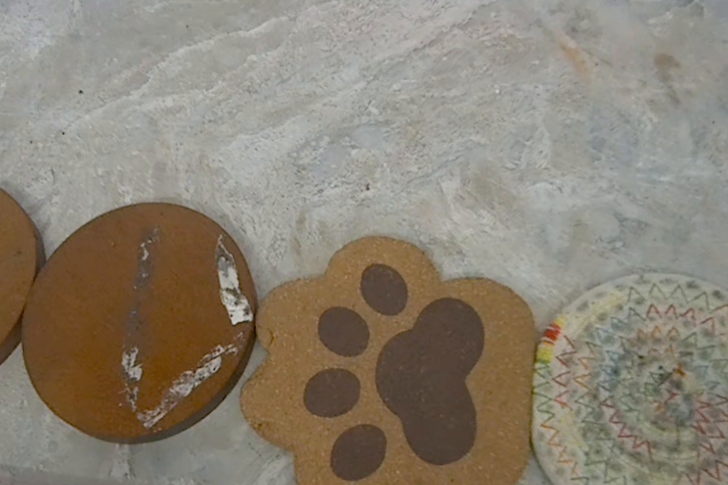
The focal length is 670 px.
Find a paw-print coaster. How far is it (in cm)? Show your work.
Pixel: (388, 391)
Endpoints: (259, 370), (529, 389)
Size in pixels = sqrt((529 - 259)**2 + (389 - 370)**2) = 271 px
True size ~ 11.7 cm
Depth = focal length * true size / size in pixels = 670 * 11.7 / 271 = 28.9 cm
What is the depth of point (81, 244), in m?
0.332
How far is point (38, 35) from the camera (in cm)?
40.5
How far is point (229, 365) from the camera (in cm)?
29.9
